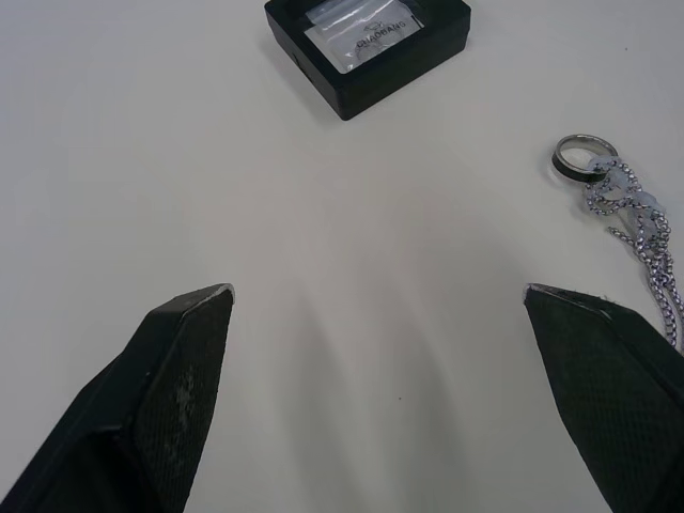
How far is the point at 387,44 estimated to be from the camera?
0.196 meters

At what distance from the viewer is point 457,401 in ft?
0.453

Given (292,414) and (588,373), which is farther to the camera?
(292,414)

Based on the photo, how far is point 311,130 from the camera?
0.643ft

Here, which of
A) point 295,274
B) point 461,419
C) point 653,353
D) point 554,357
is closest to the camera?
point 653,353

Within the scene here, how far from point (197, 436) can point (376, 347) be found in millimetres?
85

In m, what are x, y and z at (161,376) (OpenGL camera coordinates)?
(-0.027, -0.018, -0.062)

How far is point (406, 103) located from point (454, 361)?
4.60 inches

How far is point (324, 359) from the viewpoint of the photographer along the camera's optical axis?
0.152m

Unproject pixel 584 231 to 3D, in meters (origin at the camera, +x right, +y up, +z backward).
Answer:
(0.089, 0.009, -0.155)

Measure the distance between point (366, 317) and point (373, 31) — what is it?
139 millimetres

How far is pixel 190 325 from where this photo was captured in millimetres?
74

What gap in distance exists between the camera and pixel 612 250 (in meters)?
0.150

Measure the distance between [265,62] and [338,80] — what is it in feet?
0.201

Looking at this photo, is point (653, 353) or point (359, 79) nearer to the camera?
point (653, 353)

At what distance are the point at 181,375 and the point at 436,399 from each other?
0.314 feet

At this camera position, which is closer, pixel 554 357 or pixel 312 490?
pixel 554 357

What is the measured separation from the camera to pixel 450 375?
142 mm

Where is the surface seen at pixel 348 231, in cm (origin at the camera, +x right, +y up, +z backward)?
(0.2, 0.9, -17.0)

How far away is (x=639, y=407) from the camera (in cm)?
6.3

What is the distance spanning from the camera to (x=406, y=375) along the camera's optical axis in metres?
0.145

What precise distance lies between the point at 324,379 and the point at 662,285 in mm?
120

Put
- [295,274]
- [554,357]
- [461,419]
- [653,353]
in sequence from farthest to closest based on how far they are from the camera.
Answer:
1. [295,274]
2. [461,419]
3. [554,357]
4. [653,353]
